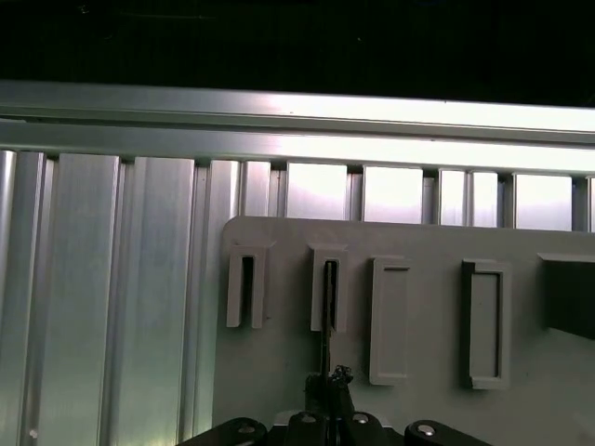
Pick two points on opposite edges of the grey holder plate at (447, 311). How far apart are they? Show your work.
Physical span ≈ 10.0 cm
Edges: (404, 428), (413, 225)
Span in pixels = √((413 - 404)² + (428 - 225)²) = 203 px
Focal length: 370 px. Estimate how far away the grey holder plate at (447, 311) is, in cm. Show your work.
Distance = focal length × physical span / span in pixels = 370 × 10.0 / 203 = 18.2 cm
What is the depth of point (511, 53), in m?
0.866
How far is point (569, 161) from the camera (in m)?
0.192
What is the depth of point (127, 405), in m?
0.184
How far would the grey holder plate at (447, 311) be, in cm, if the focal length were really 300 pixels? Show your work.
Distance = focal length × physical span / span in pixels = 300 × 10.0 / 203 = 14.8 cm
